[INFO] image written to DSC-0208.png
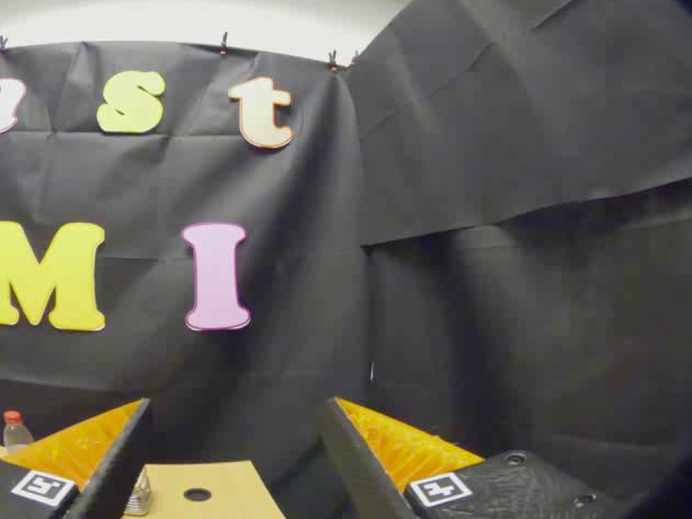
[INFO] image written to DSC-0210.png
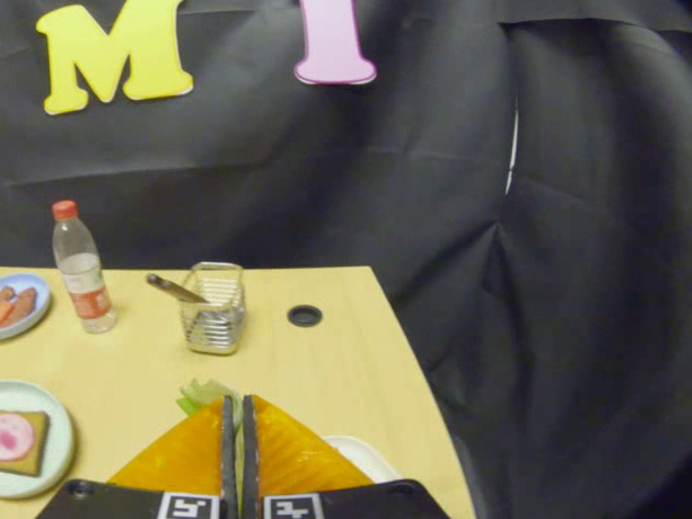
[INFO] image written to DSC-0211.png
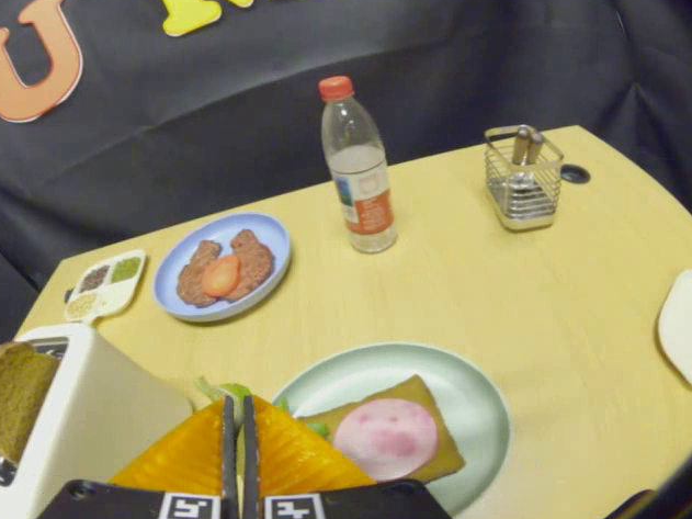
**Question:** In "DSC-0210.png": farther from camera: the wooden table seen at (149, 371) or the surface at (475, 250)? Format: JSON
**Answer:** {"answer": "surface at (475, 250)"}

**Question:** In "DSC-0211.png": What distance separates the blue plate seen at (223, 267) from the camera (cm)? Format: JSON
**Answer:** {"answer_cm": 46.8}

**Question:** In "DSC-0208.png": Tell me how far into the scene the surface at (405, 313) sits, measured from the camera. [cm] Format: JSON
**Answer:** {"answer_cm": 90.1}

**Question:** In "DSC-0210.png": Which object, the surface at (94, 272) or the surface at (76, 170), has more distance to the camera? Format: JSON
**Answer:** {"answer": "surface at (76, 170)"}

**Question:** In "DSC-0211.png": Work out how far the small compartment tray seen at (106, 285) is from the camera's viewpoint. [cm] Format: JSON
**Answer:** {"answer_cm": 50.8}

